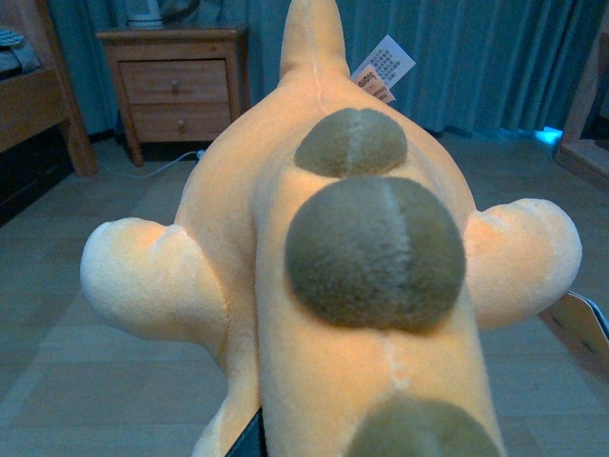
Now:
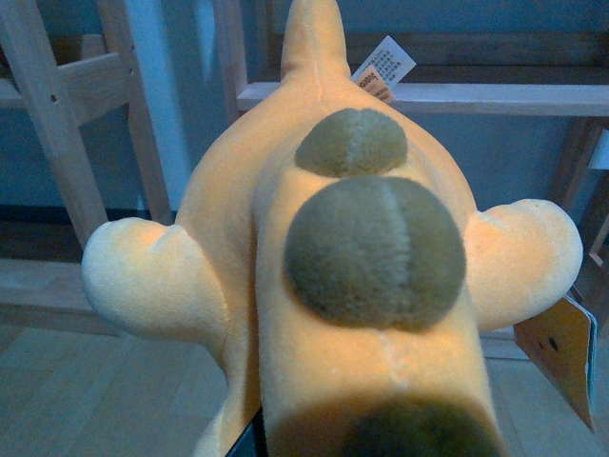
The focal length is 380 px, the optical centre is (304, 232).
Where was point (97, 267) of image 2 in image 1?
[96, 267]
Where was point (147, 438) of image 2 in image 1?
[147, 438]
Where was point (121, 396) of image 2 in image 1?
[121, 397]
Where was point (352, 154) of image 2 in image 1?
moved
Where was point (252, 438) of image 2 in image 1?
on the gripper
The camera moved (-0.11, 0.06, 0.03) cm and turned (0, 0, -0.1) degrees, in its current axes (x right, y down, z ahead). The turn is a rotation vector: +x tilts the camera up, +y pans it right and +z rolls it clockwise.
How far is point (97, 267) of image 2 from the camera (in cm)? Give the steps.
In image 1: (96, 267)
Lens distortion: small
Corrected for the turn = (96, 267) rotated by (0, 0, 0.1) degrees = (96, 267)
Shift in x = 96 − 97 = -1 px, too small to triangulate
Estimated depth ≈ 12.1 cm
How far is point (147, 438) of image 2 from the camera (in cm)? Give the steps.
In image 1: (147, 438)
Lens distortion: small
Corrected for the turn = (147, 438) rotated by (0, 0, 0.1) degrees = (147, 438)
Shift in x = 147 − 147 = 0 px, too small to triangulate
Estimated depth ≈ 61.8 cm
